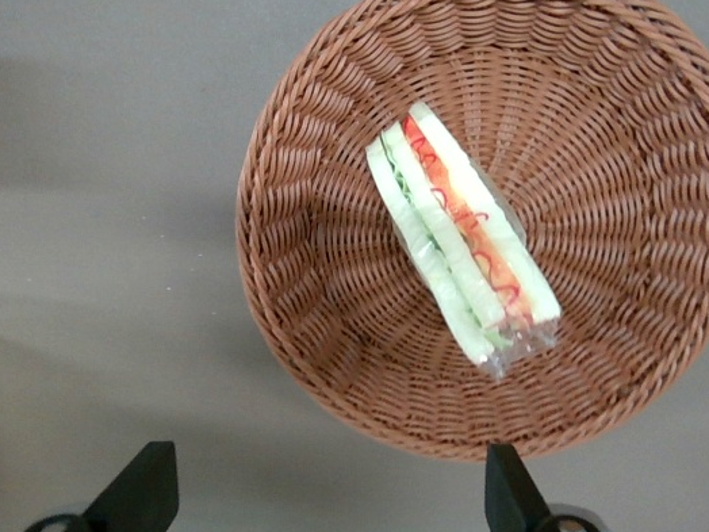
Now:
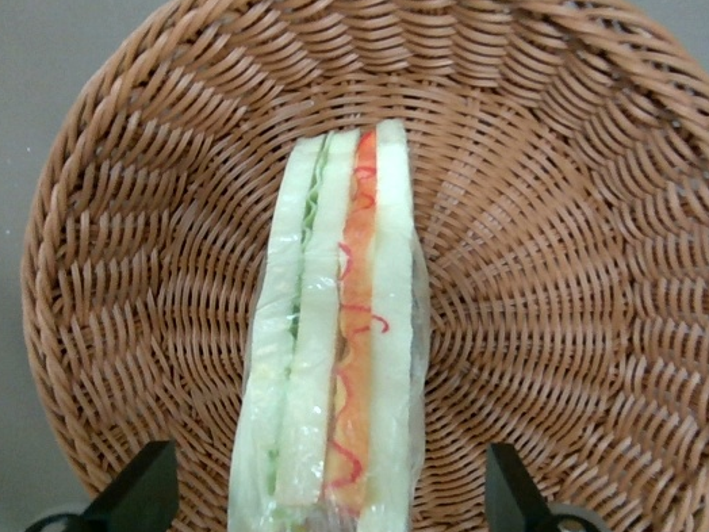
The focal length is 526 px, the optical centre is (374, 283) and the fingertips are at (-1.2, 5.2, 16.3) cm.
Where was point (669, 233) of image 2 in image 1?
[662, 115]
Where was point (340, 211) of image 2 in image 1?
[419, 172]
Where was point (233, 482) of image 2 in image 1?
[457, 333]
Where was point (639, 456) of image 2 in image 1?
[667, 285]
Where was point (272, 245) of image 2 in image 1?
[393, 213]
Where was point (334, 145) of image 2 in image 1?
[389, 138]
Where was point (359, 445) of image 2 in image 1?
[510, 279]
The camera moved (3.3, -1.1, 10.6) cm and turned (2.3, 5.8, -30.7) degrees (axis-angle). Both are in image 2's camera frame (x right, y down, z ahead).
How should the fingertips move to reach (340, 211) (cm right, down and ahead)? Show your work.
Match in image 1: (419, 172)
Lens distortion: small
Without the rotation = (419, 172) rotated by (-2.3, -5.8, 30.7) degrees = (412, 218)
Parallax in x = 412 − 340 = 72 px
Pixels from centre = 412 − 374 = 38 px
Depth = (focal length × move right − pixels from centre × move ahead) ÷ parallax = (526 × 3.3 − 38 × 10.6) ÷ 72 = (1735.8 − 402.8) ÷ 72 = 1333 ÷ 72 = 18.5 cm
Right of the camera = (x − centre x) × depth ÷ focal length = (340 − 374) × 18.5 ÷ 526 = -1.2 cm
Down from the camera = (y − centre y) × depth ÷ focal length = (211 − 283) × 18.5 ÷ 526 = -2.5 cm
Offset = (right, down, depth) − fingertips = (-1.2, -2.5, 18.5) − (-1.2, 5.2, 16.3) = (0.0, -7.7, 2.2) cm
If I closed now, would that point be between the fingertips? no
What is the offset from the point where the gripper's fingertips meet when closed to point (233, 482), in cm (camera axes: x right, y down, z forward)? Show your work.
Match in image 1: (457, 333)
Lens distortion: small
Without the rotation = (457, 333) rotated by (-2.3, -5.8, 30.7) degrees = (363, 374)
Parallax in x = 363 − 233 = 130 px
Pixels from centre = 363 − 374 = -11 px
Depth = (focal length × move right − pixels from centre × move ahead) ÷ parallax = (526 × 3.3 − (-11) × 10.6) ÷ 130 = (1735.8 − (-116.6)) ÷ 130 = 1852.4 ÷ 130 = 14.2 cm
Right of the camera = (x − centre x) × depth ÷ focal length = (233 − 374) × 14.2 ÷ 526 = -3.8 cm
Down from the camera = (y − centre y) × depth ÷ focal length = (482 − 283) × 14.2 ÷ 526 = 5.4 cm
Offset = (right, down, depth) − fingertips = (-3.8, 5.4, 14.2) − (-1.2, 5.2, 16.3) = (-2.6, 0.2, -2.1) cm
If I closed now, would that point be between the fingertips? maybe
